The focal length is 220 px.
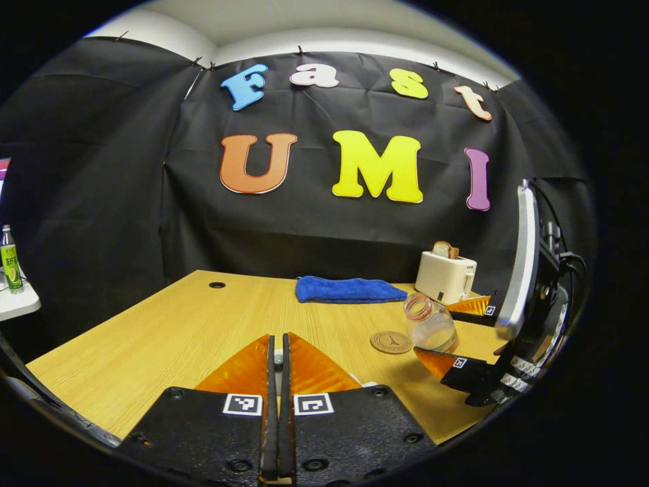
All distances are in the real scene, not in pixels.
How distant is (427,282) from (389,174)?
44.3cm

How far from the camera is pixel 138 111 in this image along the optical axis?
469 mm

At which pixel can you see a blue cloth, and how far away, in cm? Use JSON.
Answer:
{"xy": [347, 290], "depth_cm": 60.6}

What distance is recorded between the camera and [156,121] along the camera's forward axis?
22.93 inches

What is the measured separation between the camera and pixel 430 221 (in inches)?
29.05

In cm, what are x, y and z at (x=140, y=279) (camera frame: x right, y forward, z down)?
(-70.9, 60.7, 15.9)

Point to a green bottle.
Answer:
[11, 259]

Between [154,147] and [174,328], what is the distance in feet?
2.77

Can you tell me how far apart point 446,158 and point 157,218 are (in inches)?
47.93

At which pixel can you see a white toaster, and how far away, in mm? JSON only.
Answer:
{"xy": [445, 276], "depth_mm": 574}

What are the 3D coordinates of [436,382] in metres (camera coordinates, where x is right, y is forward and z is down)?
(0.190, 0.234, 0.234)

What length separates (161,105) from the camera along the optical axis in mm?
578

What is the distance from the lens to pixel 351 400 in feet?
0.21

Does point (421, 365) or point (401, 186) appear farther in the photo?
point (401, 186)

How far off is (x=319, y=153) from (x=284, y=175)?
16.4 cm

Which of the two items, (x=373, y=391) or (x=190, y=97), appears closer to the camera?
(x=373, y=391)

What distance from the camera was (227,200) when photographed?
741mm

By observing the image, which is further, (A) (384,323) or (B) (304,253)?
(B) (304,253)

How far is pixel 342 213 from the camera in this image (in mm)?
750

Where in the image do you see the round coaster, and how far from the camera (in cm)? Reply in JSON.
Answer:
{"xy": [392, 341], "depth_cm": 37.3}

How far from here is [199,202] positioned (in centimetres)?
72.7
